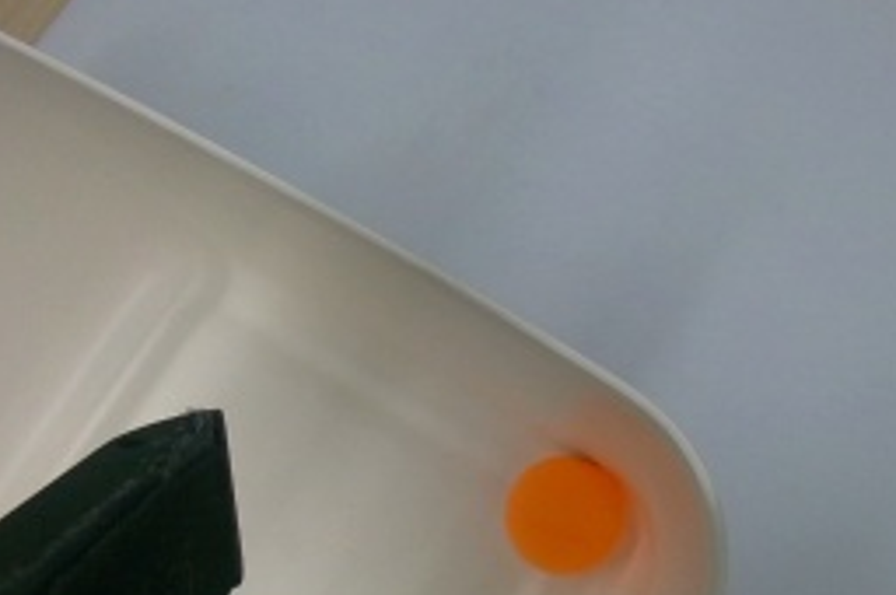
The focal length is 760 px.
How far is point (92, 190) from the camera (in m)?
0.266
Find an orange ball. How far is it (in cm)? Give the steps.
Location: (568, 495)
Edges: (509, 514), (628, 514)
Apparent size = 628 − 509 = 119 px
Real size ≈ 4.3 cm
Depth = focal length × real size / apparent size = 760 × 4.3 / 119 = 27.5 cm
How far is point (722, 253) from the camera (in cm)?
30.4
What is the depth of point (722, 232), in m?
0.306
